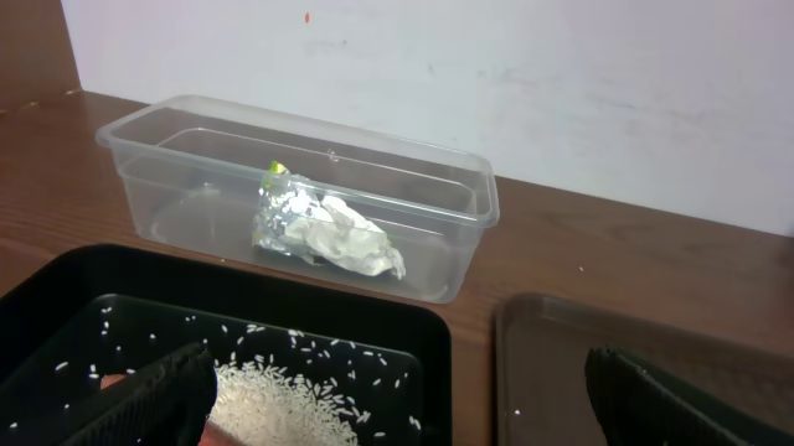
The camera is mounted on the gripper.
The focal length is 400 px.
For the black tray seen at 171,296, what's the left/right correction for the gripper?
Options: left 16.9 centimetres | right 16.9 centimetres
left 16.9 centimetres
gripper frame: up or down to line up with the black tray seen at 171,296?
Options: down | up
down
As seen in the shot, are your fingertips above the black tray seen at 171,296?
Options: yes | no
no
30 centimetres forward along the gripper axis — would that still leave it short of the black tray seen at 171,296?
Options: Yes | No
No
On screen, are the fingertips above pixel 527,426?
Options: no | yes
yes
